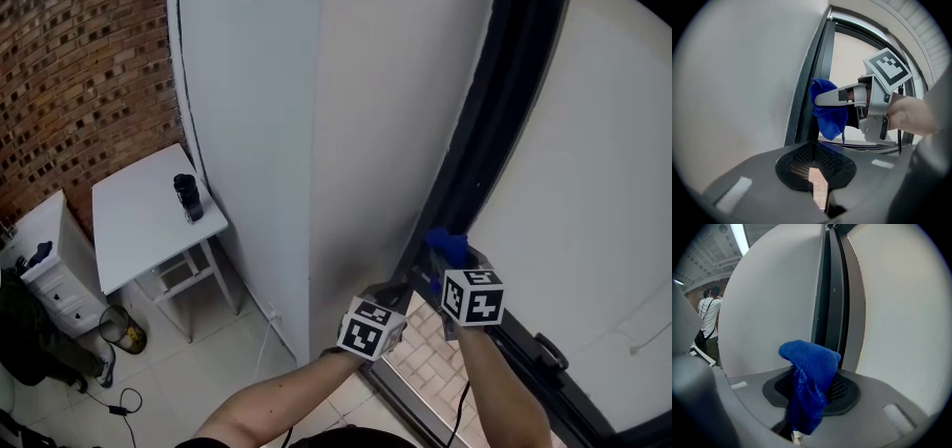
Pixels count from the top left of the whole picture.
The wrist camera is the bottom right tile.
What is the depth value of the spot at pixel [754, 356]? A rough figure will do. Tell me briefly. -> It's about 14 centimeters away.
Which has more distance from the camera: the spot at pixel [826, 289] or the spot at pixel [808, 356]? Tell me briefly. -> I think the spot at pixel [826, 289].
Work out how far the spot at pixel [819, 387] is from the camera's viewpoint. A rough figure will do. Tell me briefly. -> It's 7 centimeters away.
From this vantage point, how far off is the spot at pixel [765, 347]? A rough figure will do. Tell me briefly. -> That's 15 centimeters.
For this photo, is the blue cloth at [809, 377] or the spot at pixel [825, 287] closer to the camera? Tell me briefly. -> The blue cloth at [809, 377] is nearer the lens.
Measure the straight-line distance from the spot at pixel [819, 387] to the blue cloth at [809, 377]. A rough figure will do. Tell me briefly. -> I get 2 centimeters.
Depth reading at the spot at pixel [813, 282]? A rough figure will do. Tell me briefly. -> Depth: 17 centimeters.
